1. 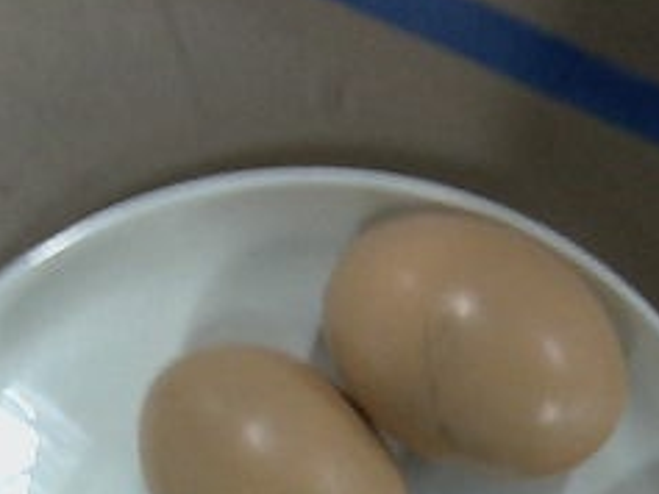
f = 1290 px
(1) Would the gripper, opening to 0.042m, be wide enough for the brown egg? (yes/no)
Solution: no
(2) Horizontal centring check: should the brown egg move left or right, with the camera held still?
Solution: left
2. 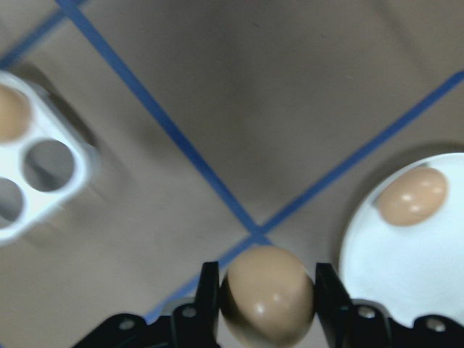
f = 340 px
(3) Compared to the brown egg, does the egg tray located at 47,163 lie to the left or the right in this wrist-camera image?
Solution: left
